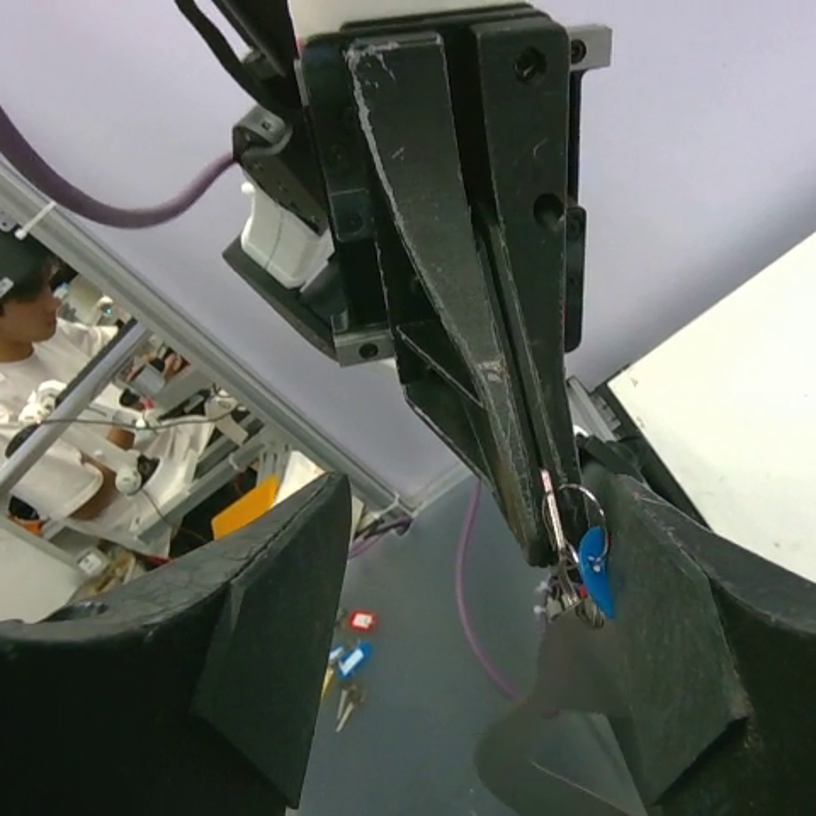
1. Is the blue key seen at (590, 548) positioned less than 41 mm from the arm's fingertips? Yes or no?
Yes
